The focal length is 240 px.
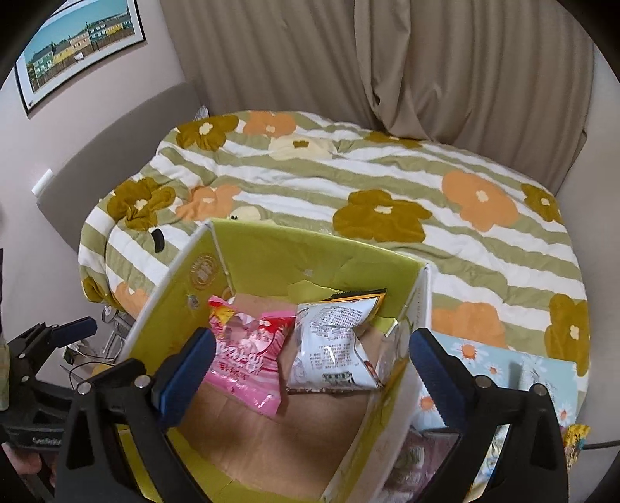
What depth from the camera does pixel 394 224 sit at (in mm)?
597

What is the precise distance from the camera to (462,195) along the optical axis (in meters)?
0.636

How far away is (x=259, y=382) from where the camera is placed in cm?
22.1

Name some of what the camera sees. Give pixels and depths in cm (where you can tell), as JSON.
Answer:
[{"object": "daisy-print sheet", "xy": [503, 363]}, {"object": "silver snack bag", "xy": [333, 348], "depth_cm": 20.8}, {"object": "pink snack bag", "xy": [247, 360], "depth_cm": 22.1}, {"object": "bed", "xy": [348, 181], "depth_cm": 74.4}, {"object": "yellow-green cardboard box", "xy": [271, 259], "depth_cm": 27.1}]

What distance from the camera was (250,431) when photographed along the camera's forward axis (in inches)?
8.90

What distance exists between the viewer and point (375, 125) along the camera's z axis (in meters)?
1.054

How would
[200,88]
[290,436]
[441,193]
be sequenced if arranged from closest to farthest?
[290,436] → [441,193] → [200,88]

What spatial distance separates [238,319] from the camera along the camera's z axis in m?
0.242

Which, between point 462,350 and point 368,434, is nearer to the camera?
point 368,434

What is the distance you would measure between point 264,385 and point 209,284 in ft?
0.458

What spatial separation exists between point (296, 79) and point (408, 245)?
1.038 meters

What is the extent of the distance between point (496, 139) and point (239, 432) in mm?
1424

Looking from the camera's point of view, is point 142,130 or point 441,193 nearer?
point 441,193

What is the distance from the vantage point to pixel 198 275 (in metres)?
0.257

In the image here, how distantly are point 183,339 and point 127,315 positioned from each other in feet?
3.448

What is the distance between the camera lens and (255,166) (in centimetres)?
83.3

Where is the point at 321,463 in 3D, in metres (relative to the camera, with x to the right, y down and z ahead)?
(0.012, 0.225, 0.195)

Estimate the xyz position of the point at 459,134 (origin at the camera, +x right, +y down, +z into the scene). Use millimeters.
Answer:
(747, -648, 885)
